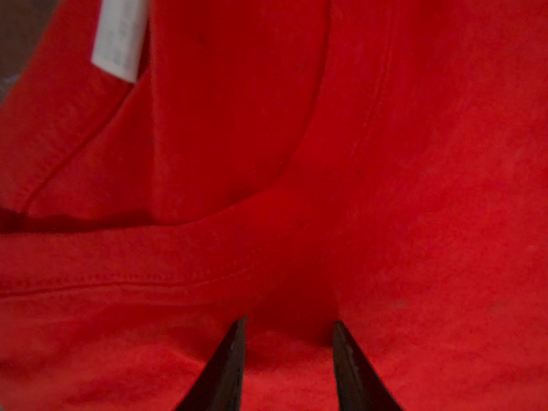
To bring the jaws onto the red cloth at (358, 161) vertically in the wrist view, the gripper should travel 6 centimeters up.
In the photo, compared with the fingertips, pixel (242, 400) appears lower.
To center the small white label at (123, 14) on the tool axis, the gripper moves 4 centimeters to the left and 10 centimeters up.
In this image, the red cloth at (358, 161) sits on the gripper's right.
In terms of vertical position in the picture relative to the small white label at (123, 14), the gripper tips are further down.
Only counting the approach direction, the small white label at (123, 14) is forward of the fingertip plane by 2 centimeters.
